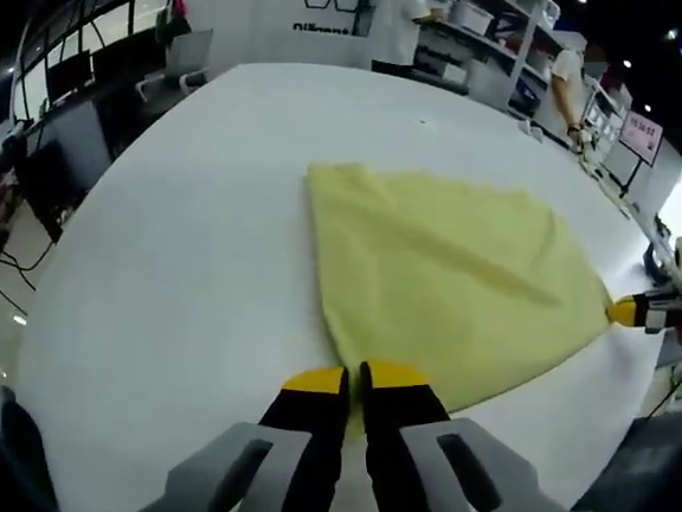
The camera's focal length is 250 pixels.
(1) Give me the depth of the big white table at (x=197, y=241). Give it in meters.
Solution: 0.164 meters, roughly.
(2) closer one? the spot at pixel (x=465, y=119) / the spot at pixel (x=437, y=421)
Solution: Looks like the spot at pixel (x=437, y=421).
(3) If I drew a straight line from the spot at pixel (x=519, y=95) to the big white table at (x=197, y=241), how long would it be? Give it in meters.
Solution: Roughly 3.680 meters in a straight line.
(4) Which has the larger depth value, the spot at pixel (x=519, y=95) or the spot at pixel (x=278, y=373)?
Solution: That's the spot at pixel (x=519, y=95).
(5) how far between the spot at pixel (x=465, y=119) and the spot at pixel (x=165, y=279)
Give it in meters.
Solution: They're about 0.713 meters apart.
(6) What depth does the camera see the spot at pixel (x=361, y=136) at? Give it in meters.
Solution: Somewhere near 0.312 meters.
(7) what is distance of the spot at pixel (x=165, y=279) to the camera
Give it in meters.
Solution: About 0.141 meters from the camera.
